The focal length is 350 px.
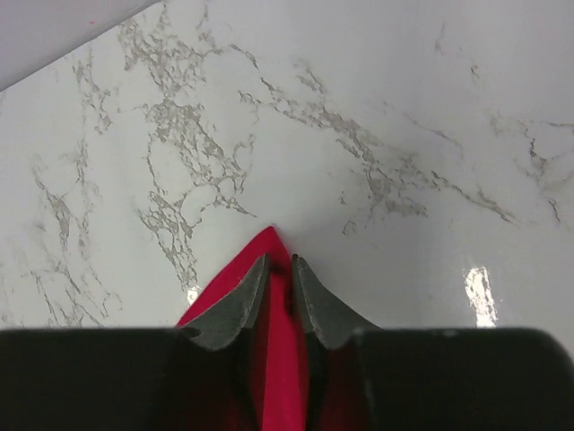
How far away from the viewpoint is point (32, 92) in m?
0.205

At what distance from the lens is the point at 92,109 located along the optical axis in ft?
0.620

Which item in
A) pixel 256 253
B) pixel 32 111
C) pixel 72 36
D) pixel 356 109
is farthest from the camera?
pixel 32 111

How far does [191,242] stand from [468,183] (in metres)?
0.125

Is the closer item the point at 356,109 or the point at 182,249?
the point at 356,109

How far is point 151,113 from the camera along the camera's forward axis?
0.573ft

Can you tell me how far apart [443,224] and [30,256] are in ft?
0.785

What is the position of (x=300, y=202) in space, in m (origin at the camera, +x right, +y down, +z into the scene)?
(0.006, -0.006, 0.150)

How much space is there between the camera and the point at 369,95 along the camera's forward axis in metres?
0.136

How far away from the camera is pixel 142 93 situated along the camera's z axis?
17.6cm

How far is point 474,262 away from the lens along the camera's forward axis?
12.8 centimetres

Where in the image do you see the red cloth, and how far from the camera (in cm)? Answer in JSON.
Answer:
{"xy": [269, 241], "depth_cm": 15.6}

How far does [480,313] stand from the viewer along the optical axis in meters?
0.129

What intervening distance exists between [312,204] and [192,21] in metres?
0.102

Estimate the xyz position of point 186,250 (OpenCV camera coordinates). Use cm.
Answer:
(-5.0, 1.7, 17.5)

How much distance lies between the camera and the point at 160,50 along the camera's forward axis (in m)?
0.169

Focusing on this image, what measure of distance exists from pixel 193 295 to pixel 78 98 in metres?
0.126

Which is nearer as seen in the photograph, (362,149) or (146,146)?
(362,149)
